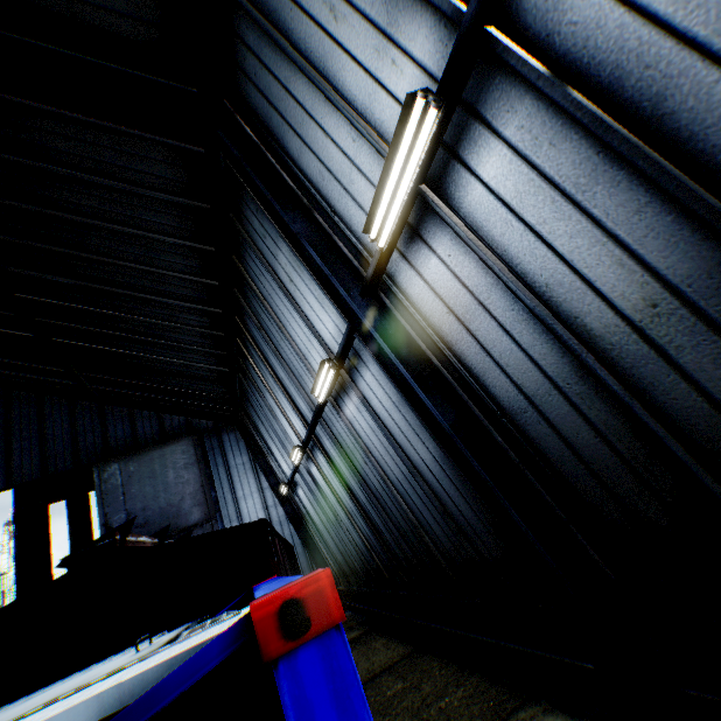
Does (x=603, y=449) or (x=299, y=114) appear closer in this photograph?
(x=603, y=449)

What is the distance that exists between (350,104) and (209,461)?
1840 cm

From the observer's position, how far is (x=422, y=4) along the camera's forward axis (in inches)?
129

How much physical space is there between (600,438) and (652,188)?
2299 millimetres

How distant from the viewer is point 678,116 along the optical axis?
91.3 inches

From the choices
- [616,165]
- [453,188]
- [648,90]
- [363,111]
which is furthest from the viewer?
[363,111]

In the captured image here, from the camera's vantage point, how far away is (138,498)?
1744 cm

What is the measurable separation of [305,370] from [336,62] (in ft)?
21.7

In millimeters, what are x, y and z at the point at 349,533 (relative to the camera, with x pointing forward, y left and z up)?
(12973, 389, -5990)

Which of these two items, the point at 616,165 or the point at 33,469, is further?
the point at 33,469

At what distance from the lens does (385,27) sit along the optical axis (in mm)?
3676

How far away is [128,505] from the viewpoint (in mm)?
17220

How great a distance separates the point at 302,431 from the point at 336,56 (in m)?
9.99

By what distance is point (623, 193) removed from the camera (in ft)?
8.89

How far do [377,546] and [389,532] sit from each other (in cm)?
166

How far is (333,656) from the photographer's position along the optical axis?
0.98 metres

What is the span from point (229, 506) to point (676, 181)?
66.3 feet

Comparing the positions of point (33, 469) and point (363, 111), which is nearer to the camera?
point (363, 111)

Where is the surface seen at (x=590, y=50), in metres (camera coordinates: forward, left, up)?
(2.52, -1.57, 2.11)

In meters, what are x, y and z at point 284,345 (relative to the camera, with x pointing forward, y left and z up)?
(10.18, 2.09, 0.39)

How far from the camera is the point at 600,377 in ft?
10.9

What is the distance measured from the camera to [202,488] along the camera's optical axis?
60.0 ft

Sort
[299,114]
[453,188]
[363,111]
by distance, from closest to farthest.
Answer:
1. [453,188]
2. [363,111]
3. [299,114]
